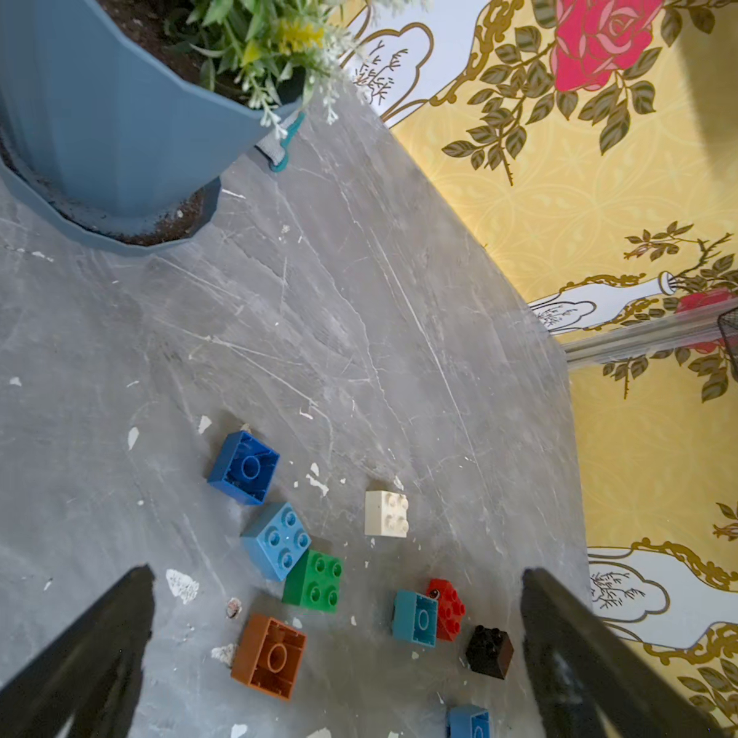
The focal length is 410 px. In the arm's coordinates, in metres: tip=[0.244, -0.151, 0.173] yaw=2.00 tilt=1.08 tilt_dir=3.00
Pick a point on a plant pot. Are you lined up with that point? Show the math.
Plant pot: at (116, 136)
Going straight down, the gripper lands at: (98, 558)
Gap right in the picture ≈ -0.047 m (as if seen from straight overhead; perspective puts the point's pixel right of the landing spot)
Gap up in the picture ≈ 0.157 m
Picture right, in the arm's axes = (cos(yaw), sin(yaw)) = (cos(2.00), sin(2.00)) = (-0.416, 0.909)
Picture up, in the arm's axes = (-sin(yaw), cos(yaw)) = (-0.909, -0.416)
Move = gap right * picture right + gap up * picture up = -0.047 * (-0.416, 0.909) + 0.157 * (-0.909, -0.416) = (-0.123, -0.108) m
New position = tip + move = (0.244, -0.151) + (-0.123, -0.108) = (0.121, -0.259) m
Distance to move = sqrt((-0.123)^2 + (-0.108)^2) = 0.164 m
Lined up (within 0.02 m)? 0.164 >= 0.02, so no
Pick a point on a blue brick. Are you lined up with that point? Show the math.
Blue brick: at (276, 542)
Going straight down, the gripper lands at: (98, 558)
Gap right in the picture ≈ 0.093 m
Gap up in the picture ≈ 0.006 m
Picture right, in the arm's axes = (cos(yaw), sin(yaw)) = (cos(2.00), sin(2.00)) = (-0.416, 0.909)
Picture up, in the arm's axes = (-sin(yaw), cos(yaw)) = (-0.909, -0.416)
Move = gap right * picture right + gap up * picture up = 0.093 * (-0.416, 0.909) + 0.006 * (-0.909, -0.416) = (-0.044, 0.082) m
New position = tip + move = (0.244, -0.151) + (-0.044, 0.082) = (0.200, -0.069) m
Distance to move = sqrt((-0.044)^2 + 0.082^2) = 0.093 m
Lined up (within 0.02 m)? 0.093 >= 0.02, so no
